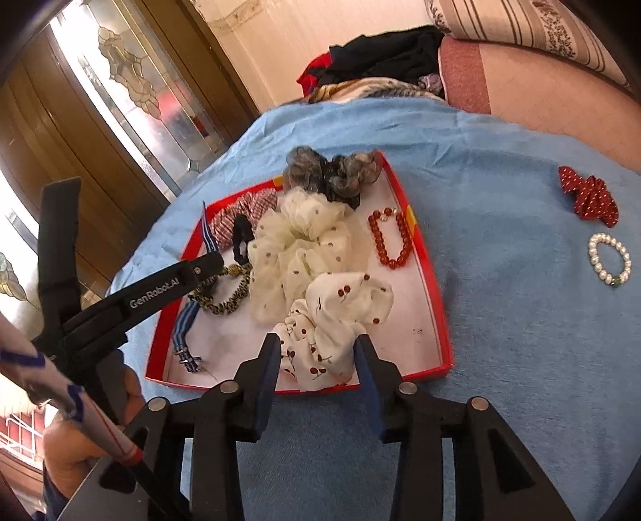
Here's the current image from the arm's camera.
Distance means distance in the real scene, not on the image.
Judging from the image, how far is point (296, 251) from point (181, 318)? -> 13.2cm
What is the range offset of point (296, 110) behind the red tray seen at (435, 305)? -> 36.7cm
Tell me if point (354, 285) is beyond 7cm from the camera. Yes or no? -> Yes
